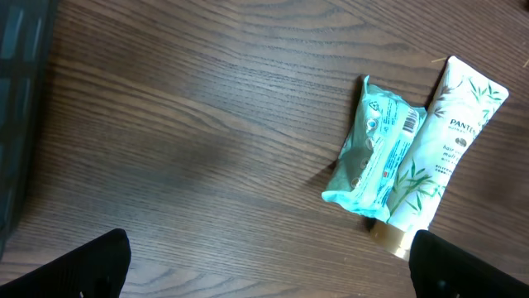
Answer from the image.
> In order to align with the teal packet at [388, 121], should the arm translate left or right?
The teal packet? right.
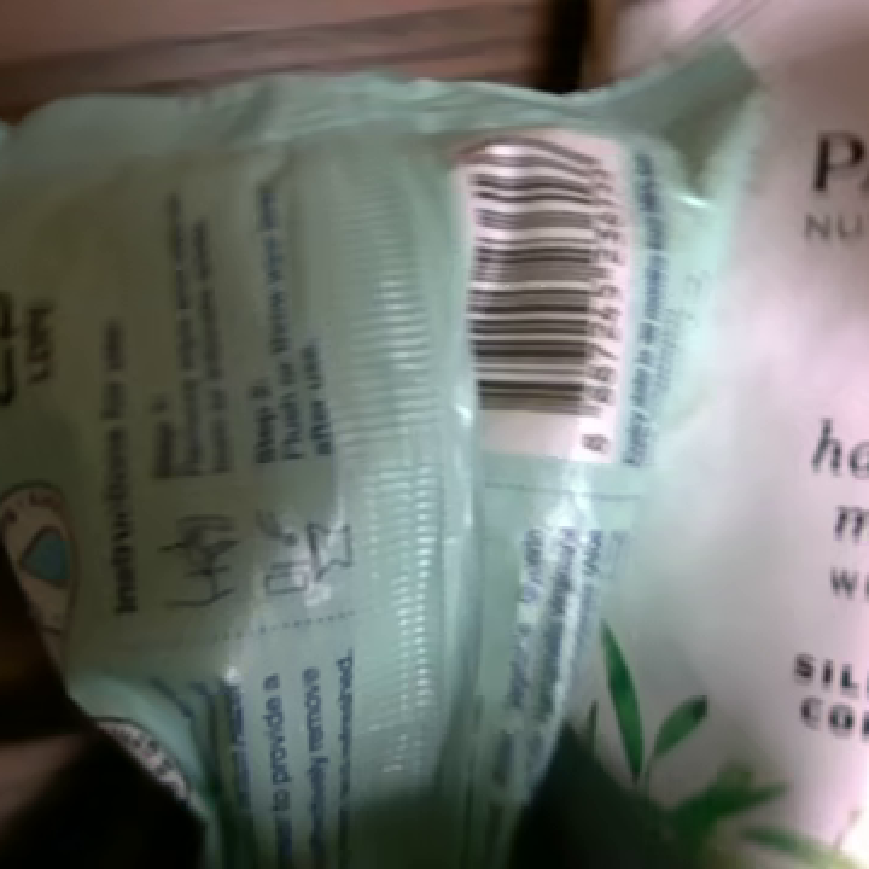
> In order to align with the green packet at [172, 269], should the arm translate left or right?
The green packet at [172, 269]? left.
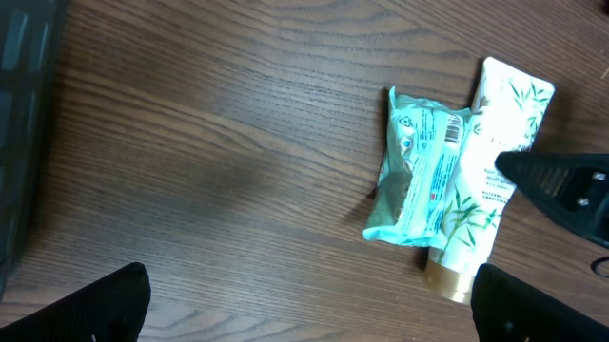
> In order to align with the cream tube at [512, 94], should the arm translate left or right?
The cream tube? right.
